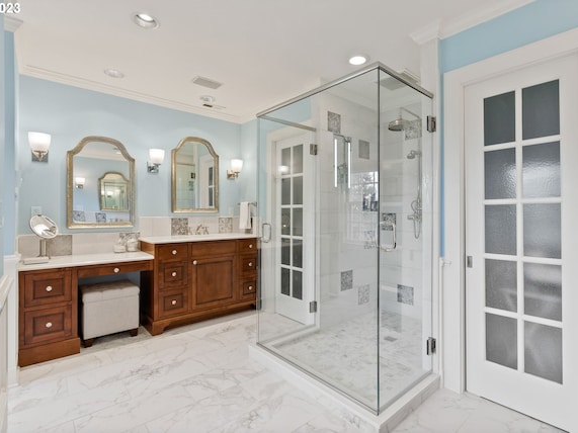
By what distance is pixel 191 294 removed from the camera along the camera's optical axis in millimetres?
3377

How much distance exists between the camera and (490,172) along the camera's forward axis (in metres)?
2.01

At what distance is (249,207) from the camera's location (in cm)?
416

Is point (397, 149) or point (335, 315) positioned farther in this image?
point (335, 315)

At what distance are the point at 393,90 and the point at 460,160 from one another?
25.5 inches

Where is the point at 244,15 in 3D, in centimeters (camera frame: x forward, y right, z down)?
(217, -30, -136)

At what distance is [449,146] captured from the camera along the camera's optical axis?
2.13 m

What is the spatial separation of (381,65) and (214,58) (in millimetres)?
1531

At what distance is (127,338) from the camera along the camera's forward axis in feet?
10.1

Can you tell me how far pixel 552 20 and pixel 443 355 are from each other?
7.03ft

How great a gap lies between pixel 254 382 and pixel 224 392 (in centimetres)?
22

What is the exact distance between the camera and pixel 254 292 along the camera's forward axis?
12.8 ft

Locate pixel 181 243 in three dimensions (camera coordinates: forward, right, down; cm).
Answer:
(329, -109, 27)

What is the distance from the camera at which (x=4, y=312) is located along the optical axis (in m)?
1.80

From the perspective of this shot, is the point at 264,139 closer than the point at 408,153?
No

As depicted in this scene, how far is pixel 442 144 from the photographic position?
2180 mm

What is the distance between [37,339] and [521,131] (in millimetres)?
3749

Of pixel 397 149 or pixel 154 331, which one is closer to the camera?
pixel 397 149

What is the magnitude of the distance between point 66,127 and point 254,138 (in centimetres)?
206

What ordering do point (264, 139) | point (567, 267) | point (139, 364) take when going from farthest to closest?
point (264, 139) → point (139, 364) → point (567, 267)

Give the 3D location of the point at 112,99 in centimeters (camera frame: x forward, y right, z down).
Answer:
(345, -187, -124)

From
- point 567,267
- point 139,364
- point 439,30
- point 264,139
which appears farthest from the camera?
point 264,139

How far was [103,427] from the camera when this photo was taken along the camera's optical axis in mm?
1830
